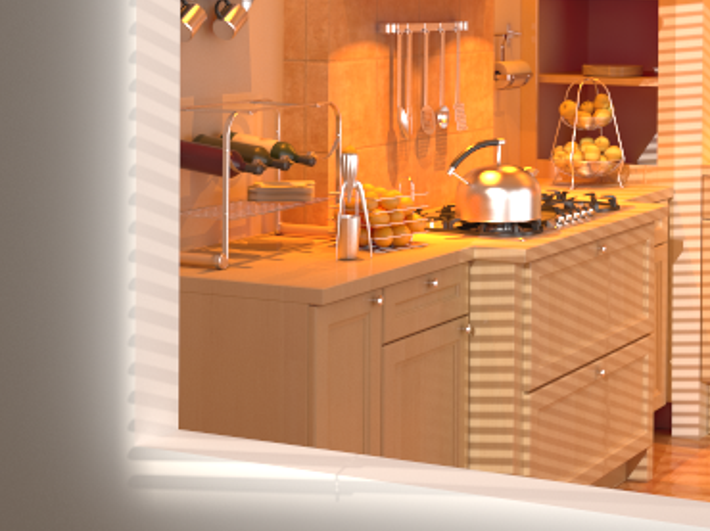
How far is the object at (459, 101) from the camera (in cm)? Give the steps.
Endpoints: (459, 21), (460, 132)
Physical size ≈ 34.6 cm
Size in pixels = √((460 − 459)² + (132 − 21)²) = 111 px
Focal length ≈ 1700 px
Depth = focal length × physical size ÷ size in pixels = 1700 × 34.6 ÷ 111 = 529.9 cm
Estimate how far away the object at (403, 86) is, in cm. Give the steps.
Endpoints: (402, 26), (404, 136)
Physical size ≈ 32.2 cm
Size in pixels = √((404 − 402)² + (136 − 26)²) = 110 px
Depth = focal length × physical size ÷ size in pixels = 1700 × 32.2 ÷ 110 = 497.6 cm
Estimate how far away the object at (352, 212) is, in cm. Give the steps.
Endpoints: (354, 153), (351, 259)
Physical size ≈ 26.8 cm
Size in pixels = √((354 − 351)² + (259 − 153)²) = 106 px
Depth = focal length × physical size ÷ size in pixels = 1700 × 26.8 ÷ 106 = 429.8 cm
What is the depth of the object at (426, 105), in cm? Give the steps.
Endpoints: (428, 23), (427, 134)
Physical size ≈ 33.5 cm
Size in pixels = √((428 − 427)² + (134 − 23)²) = 111 px
Depth = focal length × physical size ÷ size in pixels = 1700 × 33.5 ÷ 111 = 513.1 cm
